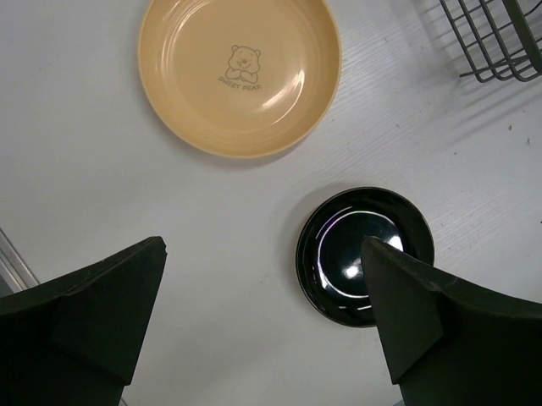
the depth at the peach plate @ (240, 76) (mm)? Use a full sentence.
In this image, the depth of the peach plate @ (240, 76) is roughly 344 millimetres.
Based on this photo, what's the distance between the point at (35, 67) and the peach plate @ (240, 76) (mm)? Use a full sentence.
A string stretched from the point at (35, 67) to the peach plate @ (240, 76) would measure 207 millimetres.
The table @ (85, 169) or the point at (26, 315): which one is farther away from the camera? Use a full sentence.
For the table @ (85, 169) versus the point at (26, 315), the deeper object is the table @ (85, 169).
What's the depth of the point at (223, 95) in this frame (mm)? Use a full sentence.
From the viewpoint of this photo, the point at (223, 95) is 343 millimetres away.
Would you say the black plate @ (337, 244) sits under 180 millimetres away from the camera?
no
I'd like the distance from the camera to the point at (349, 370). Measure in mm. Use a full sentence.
The point at (349, 370) appears at a camera distance of 378 millimetres.
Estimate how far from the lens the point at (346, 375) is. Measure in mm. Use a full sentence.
In camera coordinates, the point at (346, 375) has a depth of 378 millimetres.
